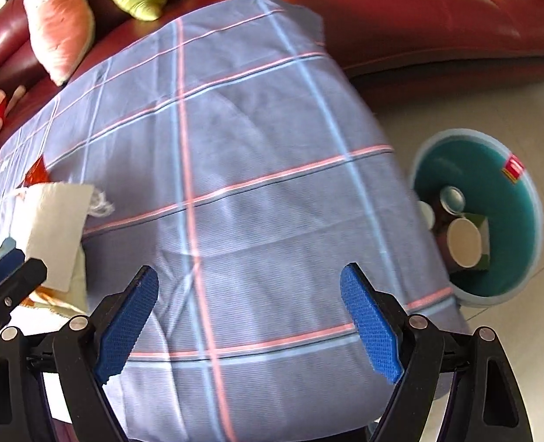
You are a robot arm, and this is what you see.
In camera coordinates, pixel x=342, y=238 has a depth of 223 mm.
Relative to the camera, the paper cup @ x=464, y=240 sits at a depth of 307 mm.
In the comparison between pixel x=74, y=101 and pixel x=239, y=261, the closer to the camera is pixel x=239, y=261.
